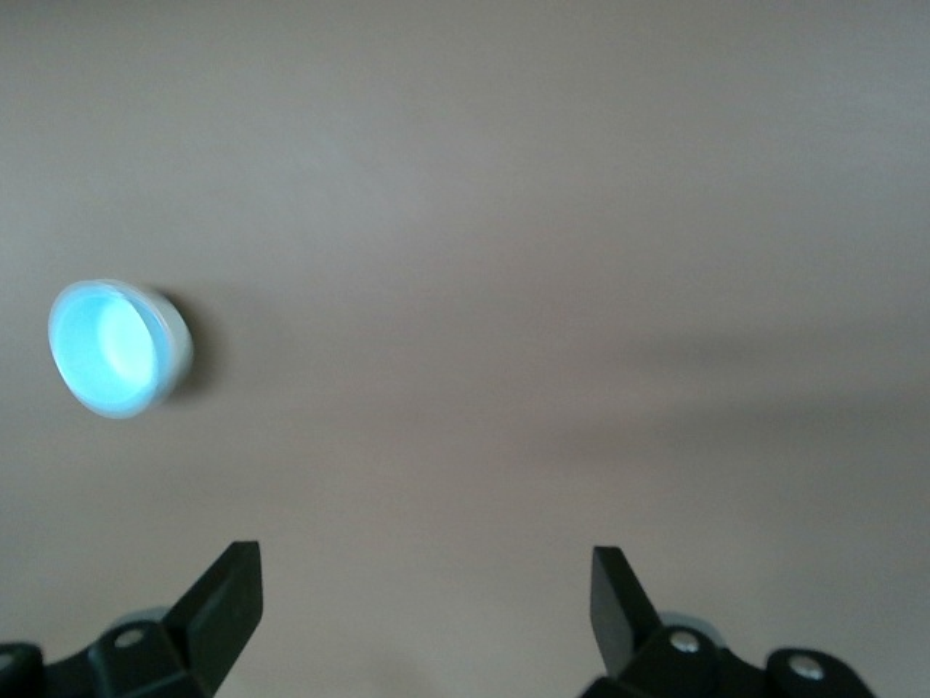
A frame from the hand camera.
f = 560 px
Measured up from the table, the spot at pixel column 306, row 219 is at 0 cm.
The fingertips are 38 cm off the table.
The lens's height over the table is 53 cm.
